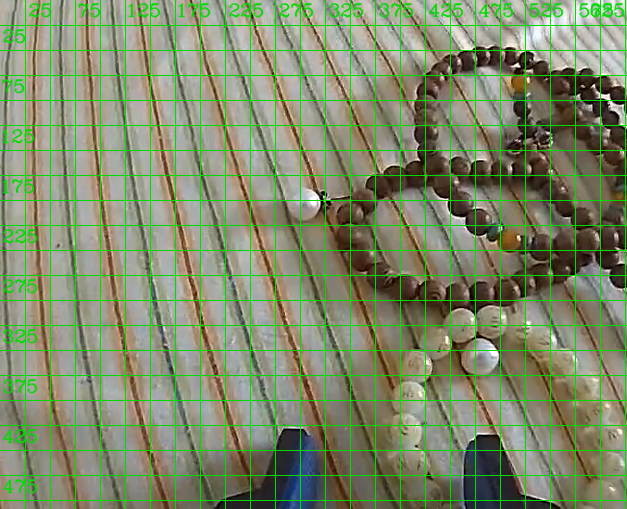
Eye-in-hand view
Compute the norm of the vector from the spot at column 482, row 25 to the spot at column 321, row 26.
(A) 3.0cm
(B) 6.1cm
B
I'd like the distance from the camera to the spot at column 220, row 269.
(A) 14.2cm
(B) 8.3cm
A
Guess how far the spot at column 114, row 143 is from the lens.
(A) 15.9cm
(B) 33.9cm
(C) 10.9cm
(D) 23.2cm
A
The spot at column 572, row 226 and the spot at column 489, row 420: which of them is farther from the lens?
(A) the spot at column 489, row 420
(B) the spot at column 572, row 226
B
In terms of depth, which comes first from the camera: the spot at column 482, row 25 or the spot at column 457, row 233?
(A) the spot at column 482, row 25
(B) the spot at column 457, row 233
B
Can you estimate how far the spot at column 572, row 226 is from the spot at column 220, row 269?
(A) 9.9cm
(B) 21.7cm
A
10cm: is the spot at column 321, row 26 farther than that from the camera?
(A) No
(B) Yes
B
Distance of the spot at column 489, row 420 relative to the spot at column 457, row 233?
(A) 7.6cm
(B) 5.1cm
B
